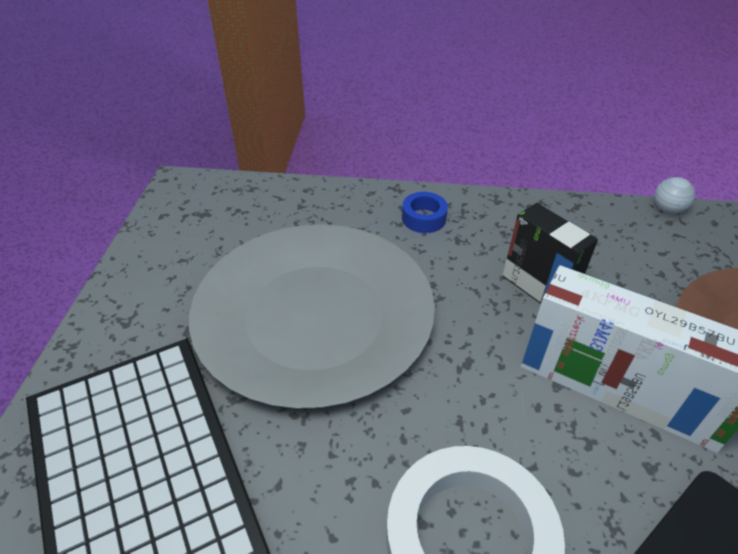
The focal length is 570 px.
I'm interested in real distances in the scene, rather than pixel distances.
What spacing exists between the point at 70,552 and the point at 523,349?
37.3 centimetres

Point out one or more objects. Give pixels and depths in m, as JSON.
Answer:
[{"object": "plate", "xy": [311, 316], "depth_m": 0.522}, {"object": "ball", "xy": [674, 195], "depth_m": 0.609}, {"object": "box", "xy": [545, 249], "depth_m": 0.500}]

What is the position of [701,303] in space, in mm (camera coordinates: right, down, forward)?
(307, 24, 523)

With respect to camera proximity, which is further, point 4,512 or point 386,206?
point 386,206

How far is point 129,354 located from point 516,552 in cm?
34.9

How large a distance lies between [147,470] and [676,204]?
57.5 cm

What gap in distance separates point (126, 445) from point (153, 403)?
0.036 meters

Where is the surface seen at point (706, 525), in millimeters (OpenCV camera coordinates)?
(229, 169, 385)

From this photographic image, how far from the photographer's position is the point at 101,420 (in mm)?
430

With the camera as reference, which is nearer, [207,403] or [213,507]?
[213,507]

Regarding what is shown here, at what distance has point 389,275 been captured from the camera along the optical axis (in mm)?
549

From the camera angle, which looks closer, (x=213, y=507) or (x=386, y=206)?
(x=213, y=507)

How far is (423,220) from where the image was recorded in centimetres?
59.8

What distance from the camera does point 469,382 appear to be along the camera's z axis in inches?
18.72

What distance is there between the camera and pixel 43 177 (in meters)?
1.827

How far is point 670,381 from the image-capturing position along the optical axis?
41.1cm

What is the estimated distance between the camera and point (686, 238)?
60.6cm

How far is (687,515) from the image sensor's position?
39.0 centimetres
